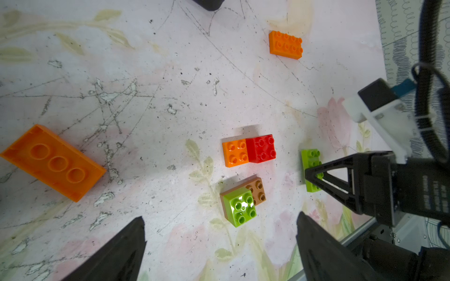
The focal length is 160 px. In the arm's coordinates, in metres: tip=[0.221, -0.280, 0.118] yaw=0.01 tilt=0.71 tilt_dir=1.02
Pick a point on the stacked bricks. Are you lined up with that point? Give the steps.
Stacked bricks: pixel (248, 150)
Spot straight below the gripper: (185, 191)
Offset right in the picture ≈ 0.081 m
Offset up in the picture ≈ 0.045 m
Picture right, in the arm's axes = (cos(yaw), sin(yaw)) = (cos(0.01), sin(0.01)) = (1.000, 0.010)
Picture up, in the arm's axes = (-sin(yaw), cos(yaw)) = (-0.010, 1.000)
Move = offset right * picture right + offset up * picture up = 0.081 * (1.000, 0.010) + 0.045 * (-0.010, 1.000) = (0.081, 0.046) m
Goal = tip + move = (0.221, -0.280) + (0.081, 0.046) = (0.302, -0.234) m
Distance to move = sqrt(0.081^2 + 0.046^2) = 0.093 m
Lined up (within 0.02 m)? 0.093 >= 0.02, so no
